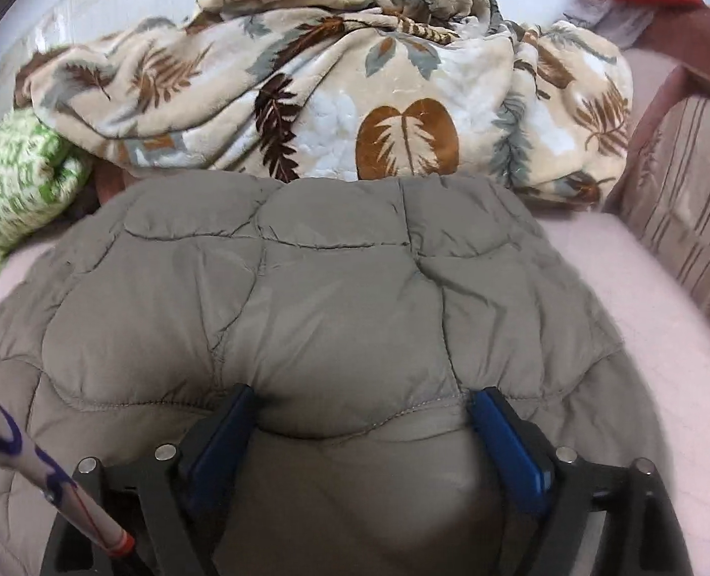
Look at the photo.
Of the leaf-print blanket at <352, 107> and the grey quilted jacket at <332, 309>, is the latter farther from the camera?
No

